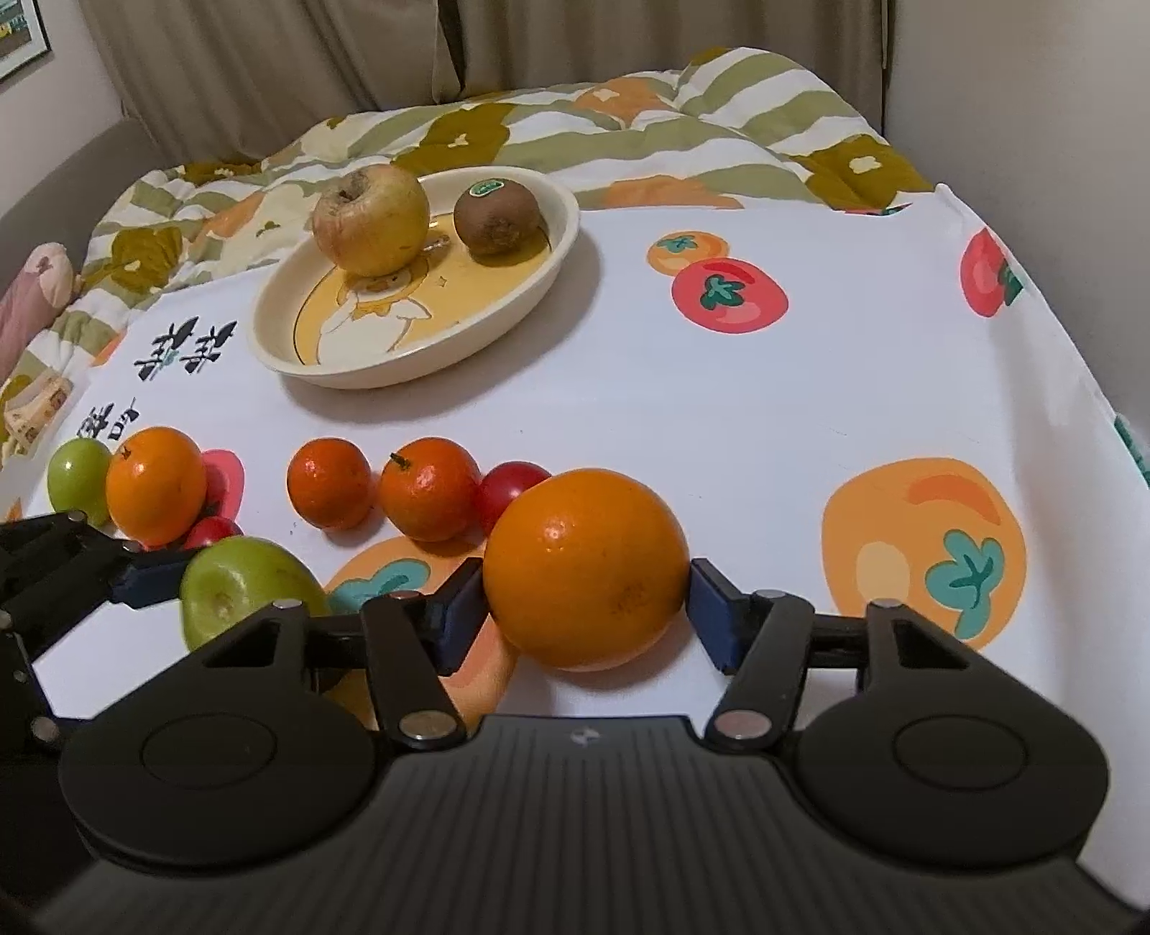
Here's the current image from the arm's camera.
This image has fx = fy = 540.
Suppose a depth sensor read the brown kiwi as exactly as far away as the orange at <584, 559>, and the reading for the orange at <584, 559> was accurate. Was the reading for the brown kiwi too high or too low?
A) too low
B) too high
A
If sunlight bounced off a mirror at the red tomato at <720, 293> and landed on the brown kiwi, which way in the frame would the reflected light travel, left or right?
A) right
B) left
B
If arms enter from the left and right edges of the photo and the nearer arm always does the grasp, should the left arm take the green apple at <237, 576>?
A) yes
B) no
A
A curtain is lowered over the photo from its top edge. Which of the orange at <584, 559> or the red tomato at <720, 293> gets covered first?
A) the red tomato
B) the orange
A
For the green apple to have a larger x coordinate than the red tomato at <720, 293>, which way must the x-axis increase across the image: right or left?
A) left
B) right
A
